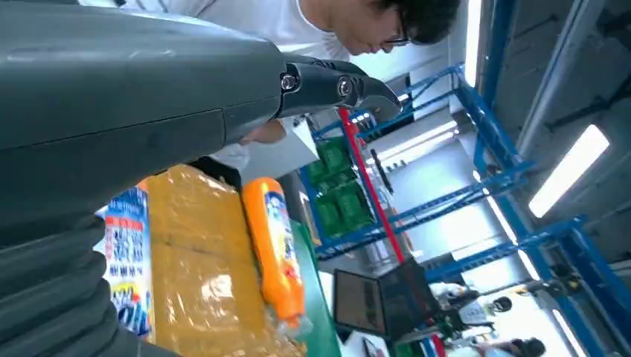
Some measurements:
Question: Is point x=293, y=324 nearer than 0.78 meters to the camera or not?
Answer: Yep.

